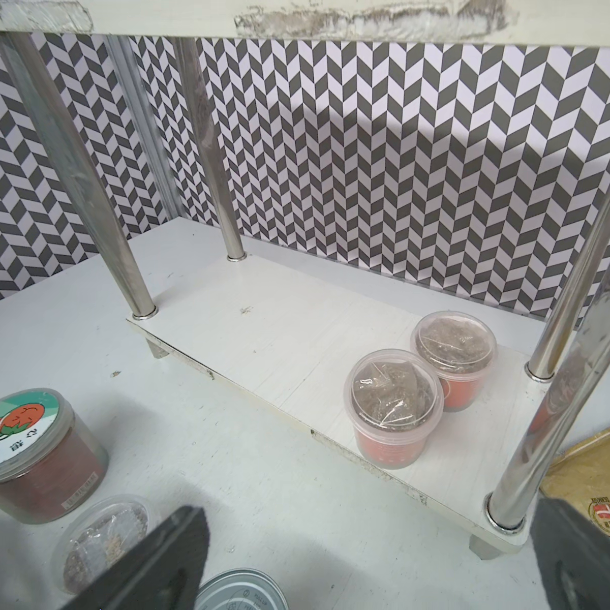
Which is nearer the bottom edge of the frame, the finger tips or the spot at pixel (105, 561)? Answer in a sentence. The spot at pixel (105, 561) is nearer the bottom of the frame than the finger tips.
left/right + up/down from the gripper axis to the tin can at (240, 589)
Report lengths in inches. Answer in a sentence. The sideways and vertical offset from the gripper's axis to the tin can at (240, 589) is 2.8 in to the left and 5.8 in down.
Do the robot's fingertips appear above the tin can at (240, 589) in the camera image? Yes.
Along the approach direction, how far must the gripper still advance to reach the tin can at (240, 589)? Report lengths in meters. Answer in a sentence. In the gripper's forward direction, the gap from the tips to the tin can at (240, 589) measures 0.056 m.
